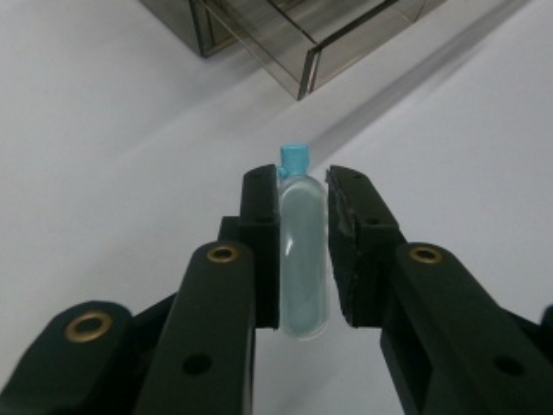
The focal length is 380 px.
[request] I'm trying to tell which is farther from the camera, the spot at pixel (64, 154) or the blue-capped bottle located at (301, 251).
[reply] The spot at pixel (64, 154)
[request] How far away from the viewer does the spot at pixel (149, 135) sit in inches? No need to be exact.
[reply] 8 in
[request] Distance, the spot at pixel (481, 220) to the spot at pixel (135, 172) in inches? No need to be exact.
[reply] 7 in
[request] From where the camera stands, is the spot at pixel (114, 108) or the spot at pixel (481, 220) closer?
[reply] The spot at pixel (481, 220)
